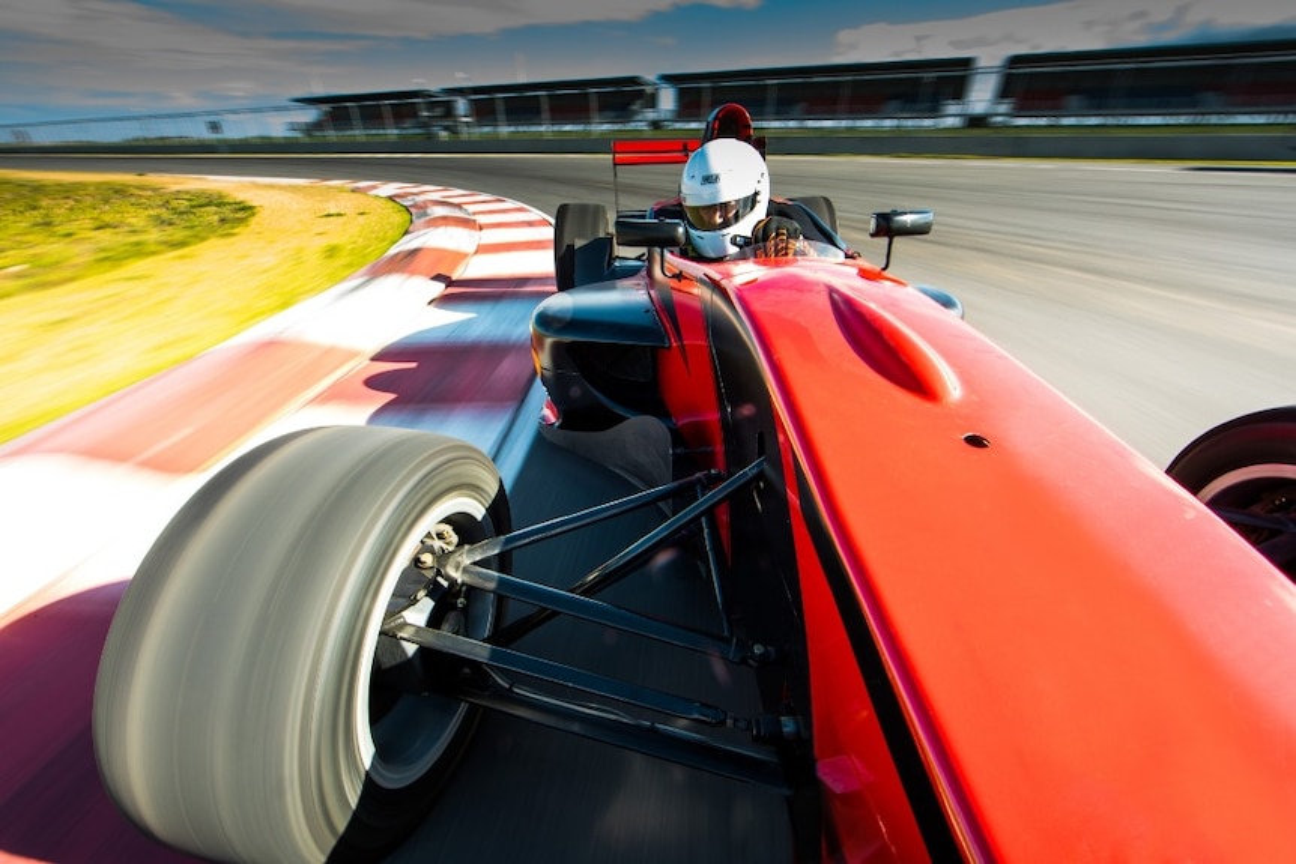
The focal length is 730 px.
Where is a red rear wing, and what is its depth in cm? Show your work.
Pixel: (653, 151)
Edges: (612, 154), (701, 145)
Apparent span = sqrt((701 - 612)**2 + (154 - 145)**2) = 89 px
Actual span ~ 38.3 cm
Distance = focal length * actual span / apparent span = 730 * 38.3 / 89 = 314.1 cm
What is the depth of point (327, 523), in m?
1.197
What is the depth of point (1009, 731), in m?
0.927
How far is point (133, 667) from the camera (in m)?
1.140
